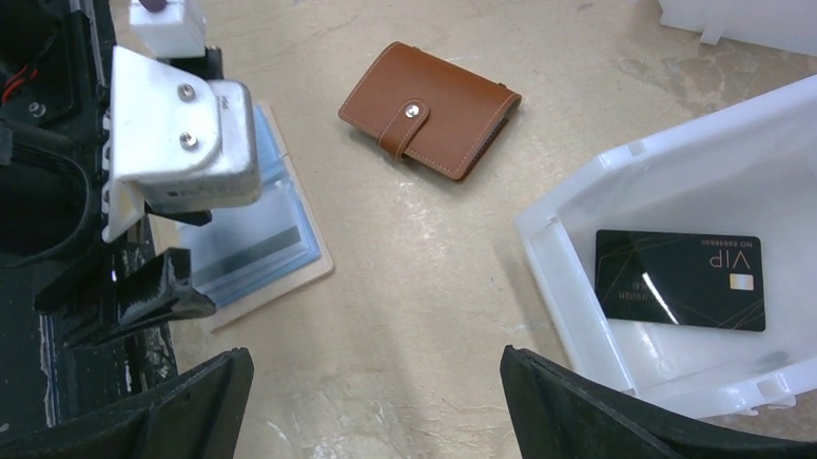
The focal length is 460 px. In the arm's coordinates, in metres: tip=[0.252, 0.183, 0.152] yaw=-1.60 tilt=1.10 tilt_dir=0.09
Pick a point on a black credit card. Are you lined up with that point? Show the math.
Black credit card: at (674, 279)
Spot straight below the gripper: (431, 363)
Gap right in the picture ≈ 0.141 m
Gap up in the picture ≈ 0.044 m
Picture right, in the arm's axes = (cos(yaw), sin(yaw)) = (cos(-1.60), sin(-1.60)) = (-0.029, -1.000)
Picture up, in the arm's axes = (-sin(yaw), cos(yaw)) = (1.000, -0.029)
Move = gap right × picture right + gap up × picture up = 0.141 × (-0.029, -1.000) + 0.044 × (1.000, -0.029) = (0.040, -0.142) m
Goal = tip + move = (0.252, 0.183) + (0.040, -0.142) = (0.292, 0.041) m
Distance to move = √(0.040² + (-0.142)²) = 0.148 m
Lined up (within 0.02 m)? 0.148 ≥ 0.02, so no
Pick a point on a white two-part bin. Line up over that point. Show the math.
White two-part bin: at (720, 176)
Spot straight below the gripper: (431, 363)
Gap right in the picture ≈ 0.174 m
Gap up in the picture ≈ 0.102 m
Picture right, in the arm's axes = (cos(yaw), sin(yaw)) = (cos(-1.60), sin(-1.60)) = (-0.029, -1.000)
Picture up, in the arm's axes = (-sin(yaw), cos(yaw)) = (1.000, -0.029)
Move = gap right × picture right + gap up × picture up = 0.174 × (-0.029, -1.000) + 0.102 × (1.000, -0.029) = (0.097, -0.177) m
Goal = tip + move = (0.252, 0.183) + (0.097, -0.177) = (0.349, 0.006) m
Distance to move = √(0.097² + (-0.177)²) = 0.202 m
Lined up before the move (within 0.02 m)? 0.202 ≥ 0.02, so no
